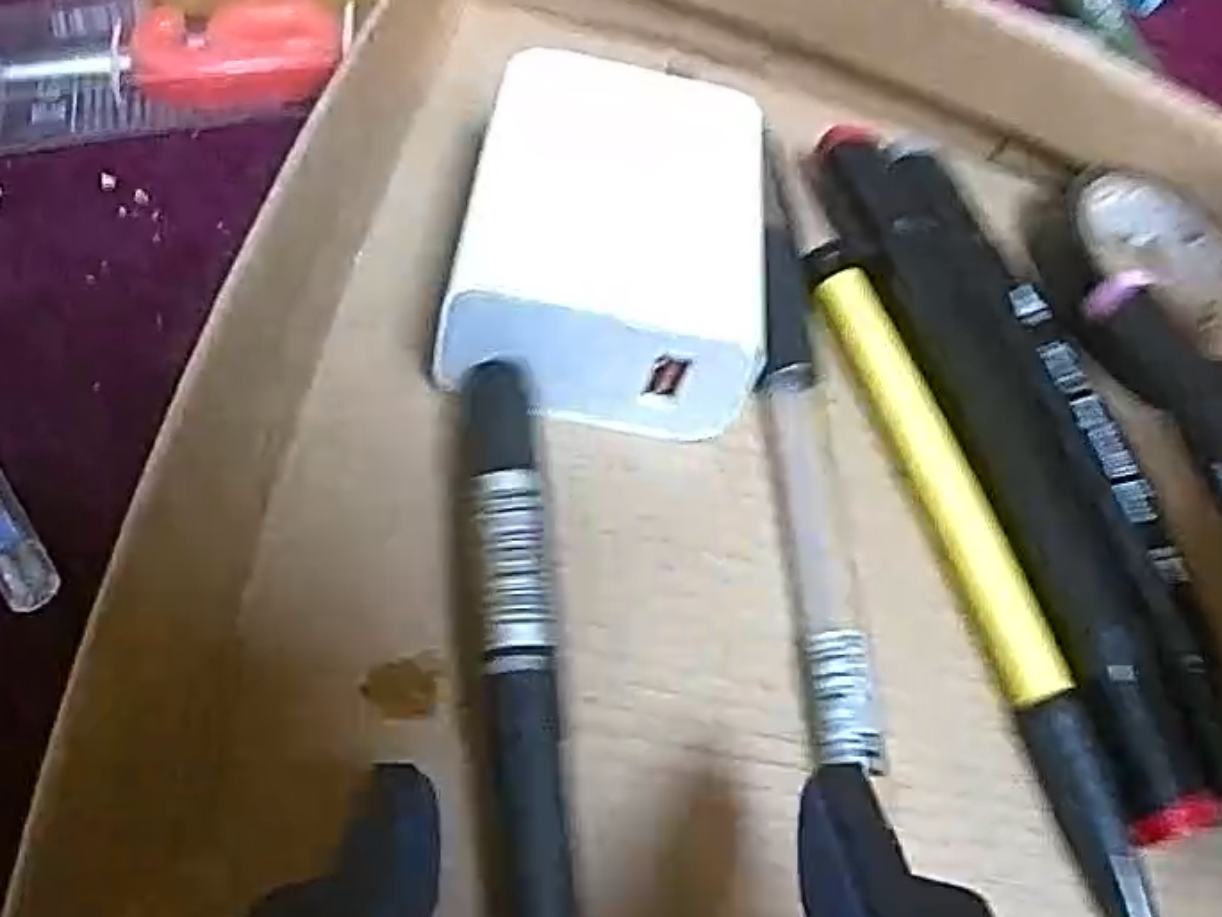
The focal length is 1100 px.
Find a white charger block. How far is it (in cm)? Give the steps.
Location: (611, 241)
Edges: (467, 208), (763, 283)
Size in the image = √((763 − 467)² + (283 − 208)²) = 305 px
Real size ≈ 4.6 cm
Distance from the camera = focal length × real size ÷ size in the image = 1100 × 4.6 ÷ 305 = 16.6 cm
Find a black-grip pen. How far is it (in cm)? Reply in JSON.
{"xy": [532, 878], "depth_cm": 12.9}
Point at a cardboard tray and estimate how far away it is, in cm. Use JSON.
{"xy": [195, 798], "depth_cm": 13.1}
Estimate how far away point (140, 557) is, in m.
0.112
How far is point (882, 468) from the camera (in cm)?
18.4
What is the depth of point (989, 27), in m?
0.211
